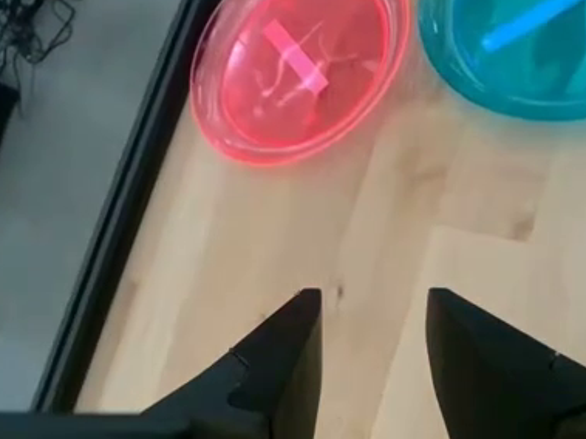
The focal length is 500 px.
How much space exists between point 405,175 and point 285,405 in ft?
0.73

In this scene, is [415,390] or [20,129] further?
[20,129]

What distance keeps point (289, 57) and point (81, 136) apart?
6.118 ft

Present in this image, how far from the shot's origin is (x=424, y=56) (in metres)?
0.28

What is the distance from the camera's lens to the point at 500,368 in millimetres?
68

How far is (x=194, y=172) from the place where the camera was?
0.35 metres

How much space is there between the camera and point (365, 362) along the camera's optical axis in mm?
255

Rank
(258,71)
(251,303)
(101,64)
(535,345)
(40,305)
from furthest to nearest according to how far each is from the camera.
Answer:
(101,64), (40,305), (258,71), (251,303), (535,345)

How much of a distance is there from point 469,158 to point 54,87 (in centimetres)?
227.6

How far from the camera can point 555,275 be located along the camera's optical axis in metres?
0.22

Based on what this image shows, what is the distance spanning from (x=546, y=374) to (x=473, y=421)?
0.061 ft

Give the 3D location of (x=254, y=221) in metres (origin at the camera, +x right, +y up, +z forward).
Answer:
(-0.024, -0.002, 0.317)

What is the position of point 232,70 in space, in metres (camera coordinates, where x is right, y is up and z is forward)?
(-0.042, 0.105, 0.358)

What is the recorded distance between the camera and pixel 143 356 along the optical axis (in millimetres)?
334

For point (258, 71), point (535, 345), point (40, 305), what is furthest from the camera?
point (40, 305)

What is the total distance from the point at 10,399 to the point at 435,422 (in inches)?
78.33

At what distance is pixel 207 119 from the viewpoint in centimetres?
34.8

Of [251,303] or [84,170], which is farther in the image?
[84,170]

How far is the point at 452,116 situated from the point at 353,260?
0.10m

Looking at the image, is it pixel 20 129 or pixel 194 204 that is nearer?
pixel 194 204

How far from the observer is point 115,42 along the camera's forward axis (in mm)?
2056

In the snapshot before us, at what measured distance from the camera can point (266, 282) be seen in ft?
0.98

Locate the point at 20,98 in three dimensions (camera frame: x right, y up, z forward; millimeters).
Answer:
(-1193, 533, 2294)
